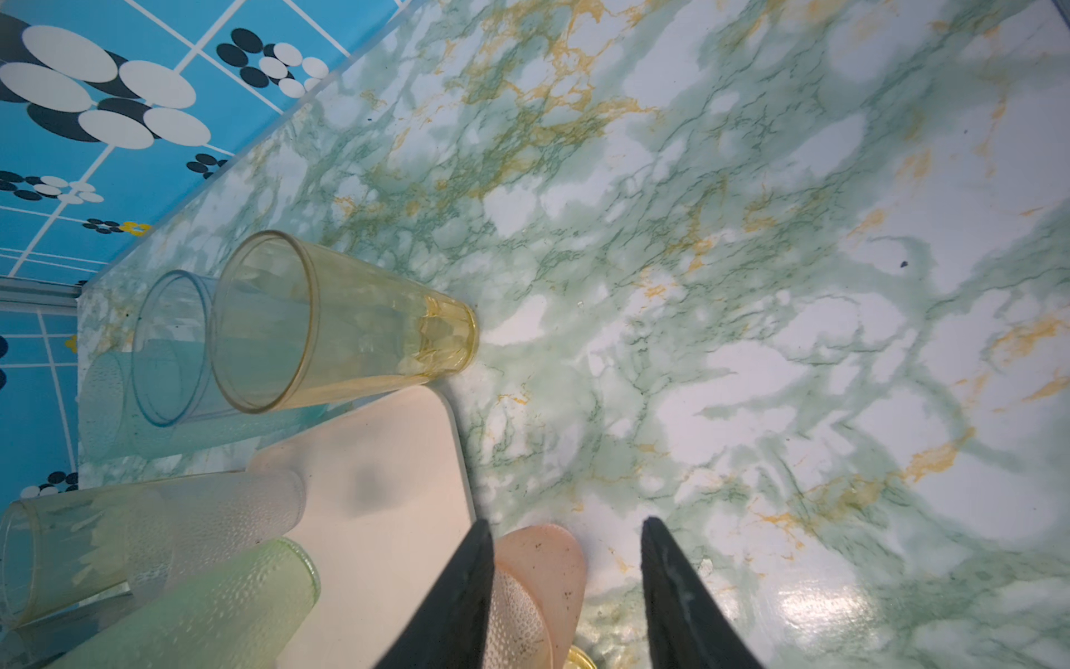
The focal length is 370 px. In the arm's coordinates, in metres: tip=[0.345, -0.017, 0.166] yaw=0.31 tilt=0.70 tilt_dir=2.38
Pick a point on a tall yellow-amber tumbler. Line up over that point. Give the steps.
Tall yellow-amber tumbler: at (325, 330)
Spot straight below the gripper: (653, 440)
Offset right in the image ~ -0.127 m
Offset up in the image ~ 0.059 m
Image right, in the arm's axes = (cos(yaw), sin(yaw)) = (cos(0.31), sin(0.31)) = (0.952, 0.305)
Image up, in the arm's axes = (-sin(yaw), cos(yaw)) = (-0.305, 0.952)
Move = offset right * image right + offset up * image up = -0.127 * (0.952, 0.305) + 0.059 * (-0.305, 0.952) = (-0.139, 0.017) m
Target = tip + move = (0.345, -0.017) + (-0.139, 0.017) = (0.206, 0.000) m
Length of the move = sqrt((-0.139)**2 + 0.017**2) = 0.140 m
Lined up before moving (within 0.02 m)? 0.140 >= 0.02, so no
